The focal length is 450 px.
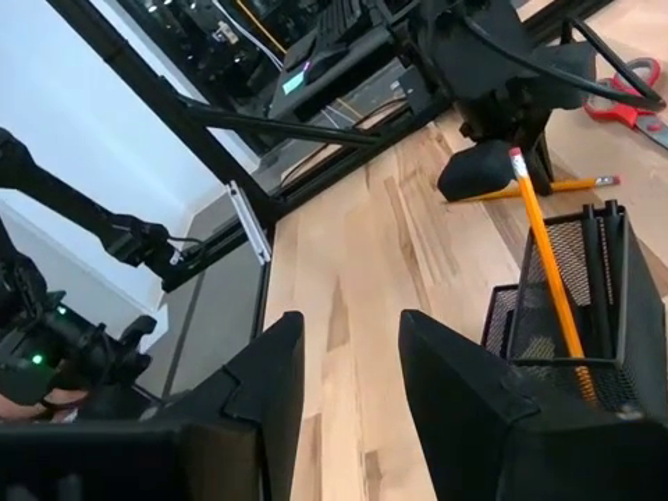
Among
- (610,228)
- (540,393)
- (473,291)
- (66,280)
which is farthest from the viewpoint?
(66,280)

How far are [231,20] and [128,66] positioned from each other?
123.18 inches

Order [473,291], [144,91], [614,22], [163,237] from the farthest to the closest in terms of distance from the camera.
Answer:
[163,237] → [144,91] → [614,22] → [473,291]

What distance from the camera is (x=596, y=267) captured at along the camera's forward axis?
26.6 cm

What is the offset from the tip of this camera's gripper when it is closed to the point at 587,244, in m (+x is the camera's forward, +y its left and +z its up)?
(0.161, -0.143, 0.022)

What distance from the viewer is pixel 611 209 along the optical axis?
0.26 m

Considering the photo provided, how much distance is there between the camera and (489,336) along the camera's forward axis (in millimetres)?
344

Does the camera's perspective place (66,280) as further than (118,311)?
No

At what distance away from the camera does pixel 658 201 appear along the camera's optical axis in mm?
375

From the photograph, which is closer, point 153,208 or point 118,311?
point 118,311

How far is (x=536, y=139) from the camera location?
14.33 inches

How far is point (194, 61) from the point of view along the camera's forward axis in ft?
11.45

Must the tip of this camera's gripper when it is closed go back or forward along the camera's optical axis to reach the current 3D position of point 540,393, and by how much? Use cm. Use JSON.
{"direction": "back", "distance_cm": 4.2}

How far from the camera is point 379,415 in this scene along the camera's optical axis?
0.40 meters

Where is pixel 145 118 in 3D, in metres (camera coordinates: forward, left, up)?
(3.262, 1.390, 0.969)

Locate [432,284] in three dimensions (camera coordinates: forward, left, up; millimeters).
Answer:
(467, -100, -35)

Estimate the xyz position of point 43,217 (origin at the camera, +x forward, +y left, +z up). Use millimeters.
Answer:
(2782, 1848, 208)

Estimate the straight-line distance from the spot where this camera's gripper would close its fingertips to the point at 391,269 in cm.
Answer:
41.9

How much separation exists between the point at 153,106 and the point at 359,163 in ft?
1.10

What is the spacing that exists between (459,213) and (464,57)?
20.6 centimetres

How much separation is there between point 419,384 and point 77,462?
0.235ft

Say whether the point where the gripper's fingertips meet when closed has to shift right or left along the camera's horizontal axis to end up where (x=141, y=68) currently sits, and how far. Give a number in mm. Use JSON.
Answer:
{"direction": "left", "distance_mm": 288}

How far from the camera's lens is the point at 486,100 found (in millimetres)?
362

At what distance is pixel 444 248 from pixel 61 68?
10.864 feet

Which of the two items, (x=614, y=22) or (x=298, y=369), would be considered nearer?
(x=298, y=369)

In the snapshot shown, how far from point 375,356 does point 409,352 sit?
1.180 feet

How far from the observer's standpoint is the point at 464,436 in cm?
7.3
